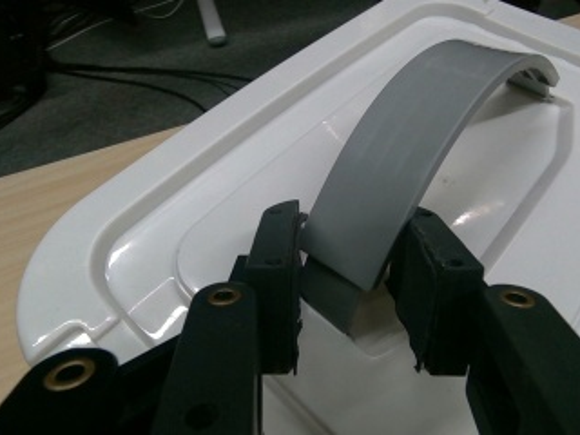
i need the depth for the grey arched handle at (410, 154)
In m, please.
Around 0.10 m
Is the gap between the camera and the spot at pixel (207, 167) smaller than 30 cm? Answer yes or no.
Yes
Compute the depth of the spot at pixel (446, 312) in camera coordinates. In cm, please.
Around 8 cm
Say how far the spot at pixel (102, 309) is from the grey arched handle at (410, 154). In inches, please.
Around 5 in
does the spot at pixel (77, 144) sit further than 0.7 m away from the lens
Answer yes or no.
Yes
